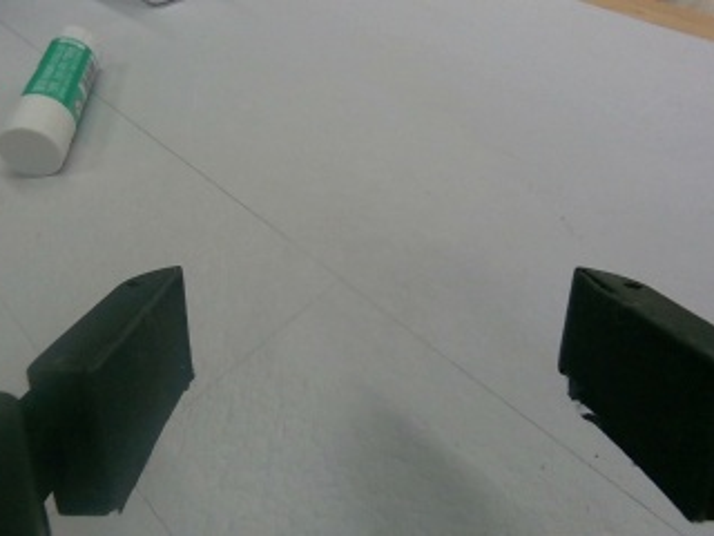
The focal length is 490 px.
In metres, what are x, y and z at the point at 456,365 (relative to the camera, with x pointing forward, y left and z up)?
(0.161, -0.032, -0.032)

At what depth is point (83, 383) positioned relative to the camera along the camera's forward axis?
6.1 cm

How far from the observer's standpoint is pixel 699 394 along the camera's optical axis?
0.224ft

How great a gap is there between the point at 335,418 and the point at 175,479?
1.91 inches

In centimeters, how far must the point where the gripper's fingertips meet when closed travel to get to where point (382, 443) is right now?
5.5

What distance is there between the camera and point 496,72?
0.280 m

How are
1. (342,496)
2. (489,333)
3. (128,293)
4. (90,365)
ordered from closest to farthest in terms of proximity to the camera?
(90,365)
(128,293)
(342,496)
(489,333)

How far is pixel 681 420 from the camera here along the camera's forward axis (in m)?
0.072

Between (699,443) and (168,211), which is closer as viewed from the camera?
(699,443)

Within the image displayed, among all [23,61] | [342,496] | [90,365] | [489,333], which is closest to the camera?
[90,365]

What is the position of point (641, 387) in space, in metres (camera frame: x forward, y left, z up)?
(0.079, -0.045, -0.019)

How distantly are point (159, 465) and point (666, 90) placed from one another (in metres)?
0.308

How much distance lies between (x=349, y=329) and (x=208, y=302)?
0.051m

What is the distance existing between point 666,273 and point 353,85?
17.3 centimetres

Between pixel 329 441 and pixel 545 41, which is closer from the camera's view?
pixel 329 441

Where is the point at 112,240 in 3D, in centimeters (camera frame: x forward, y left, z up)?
(18.8, 9.7, 1.1)

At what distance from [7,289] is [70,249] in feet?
0.084

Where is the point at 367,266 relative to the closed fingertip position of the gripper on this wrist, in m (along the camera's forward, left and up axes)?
(0.073, -0.001, 0.007)

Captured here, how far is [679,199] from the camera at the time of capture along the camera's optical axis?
218 mm

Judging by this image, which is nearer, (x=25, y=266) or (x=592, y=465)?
(x=592, y=465)

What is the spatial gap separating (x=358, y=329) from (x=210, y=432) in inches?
2.27

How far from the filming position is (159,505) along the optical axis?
0.422 feet

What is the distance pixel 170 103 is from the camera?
0.248 meters

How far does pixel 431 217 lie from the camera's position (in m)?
0.204

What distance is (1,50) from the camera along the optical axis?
27.8cm

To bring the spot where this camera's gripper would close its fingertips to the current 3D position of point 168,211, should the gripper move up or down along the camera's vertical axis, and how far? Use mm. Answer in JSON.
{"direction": "up", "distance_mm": 30}

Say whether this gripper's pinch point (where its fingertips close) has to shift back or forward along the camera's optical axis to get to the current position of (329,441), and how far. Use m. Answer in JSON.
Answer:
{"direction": "forward", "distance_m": 0.030}
